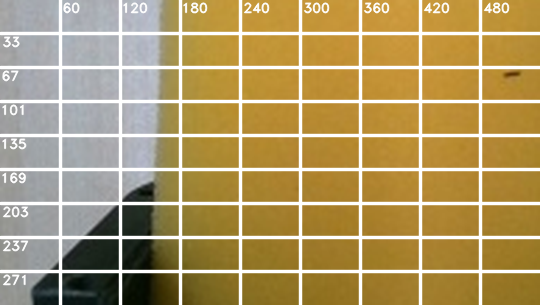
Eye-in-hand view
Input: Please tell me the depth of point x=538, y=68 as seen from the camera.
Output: 5.7 centimeters
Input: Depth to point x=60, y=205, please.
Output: 18.3 centimeters
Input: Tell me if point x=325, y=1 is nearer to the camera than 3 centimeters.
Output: no
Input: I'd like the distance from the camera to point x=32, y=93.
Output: 18.7 centimeters
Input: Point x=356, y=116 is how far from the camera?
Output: 6.1 centimeters
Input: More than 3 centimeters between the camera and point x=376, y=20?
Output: yes
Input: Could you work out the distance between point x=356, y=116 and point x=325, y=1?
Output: 1.2 centimeters
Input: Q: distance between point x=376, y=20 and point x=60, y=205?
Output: 14.3 centimeters
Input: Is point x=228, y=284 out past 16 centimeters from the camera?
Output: no
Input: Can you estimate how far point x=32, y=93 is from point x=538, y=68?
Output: 16.1 centimeters
